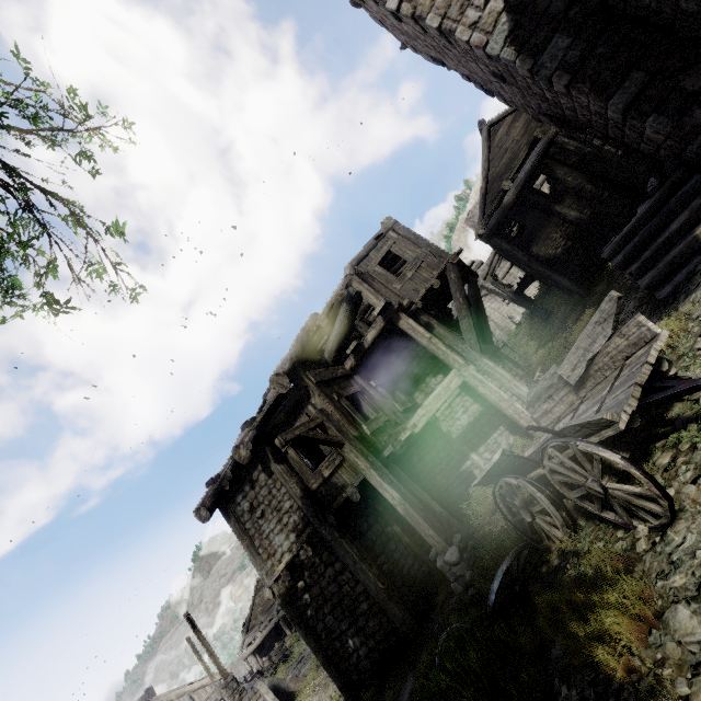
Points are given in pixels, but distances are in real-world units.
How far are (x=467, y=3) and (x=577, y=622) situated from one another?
11091mm

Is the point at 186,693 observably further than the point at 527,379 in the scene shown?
Yes

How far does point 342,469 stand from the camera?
28.6ft

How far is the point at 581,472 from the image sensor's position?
375cm

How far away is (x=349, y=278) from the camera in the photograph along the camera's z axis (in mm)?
11125

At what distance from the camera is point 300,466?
367 inches

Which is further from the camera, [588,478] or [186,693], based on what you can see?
[186,693]

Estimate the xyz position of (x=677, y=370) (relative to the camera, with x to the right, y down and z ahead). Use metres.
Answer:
(4.53, 0.28, 4.85)

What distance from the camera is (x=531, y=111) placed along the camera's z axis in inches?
452

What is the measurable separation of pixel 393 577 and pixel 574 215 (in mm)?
17053

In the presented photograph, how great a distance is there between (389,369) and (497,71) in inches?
361

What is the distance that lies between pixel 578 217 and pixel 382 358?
1188 centimetres

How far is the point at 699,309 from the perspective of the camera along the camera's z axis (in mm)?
5598

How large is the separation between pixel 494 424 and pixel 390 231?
7.63m

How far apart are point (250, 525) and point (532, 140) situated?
1918 cm

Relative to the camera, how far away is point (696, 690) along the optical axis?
2.27m

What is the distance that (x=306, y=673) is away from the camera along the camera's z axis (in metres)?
18.1

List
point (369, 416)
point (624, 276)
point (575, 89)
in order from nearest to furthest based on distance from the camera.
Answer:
point (575, 89), point (369, 416), point (624, 276)

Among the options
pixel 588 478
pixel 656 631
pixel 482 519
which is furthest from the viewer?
pixel 482 519

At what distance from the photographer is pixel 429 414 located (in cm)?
1006

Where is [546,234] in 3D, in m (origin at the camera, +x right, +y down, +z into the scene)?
(9.66, -5.71, 17.31)

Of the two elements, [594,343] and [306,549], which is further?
[306,549]

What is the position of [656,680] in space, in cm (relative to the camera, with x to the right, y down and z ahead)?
(221, 238, 253)
